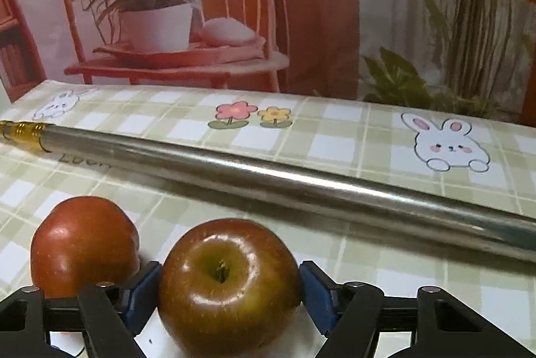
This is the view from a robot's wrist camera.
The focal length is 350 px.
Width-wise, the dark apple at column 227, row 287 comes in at 50 millimetres.
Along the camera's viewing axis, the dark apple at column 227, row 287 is 113 millimetres out.
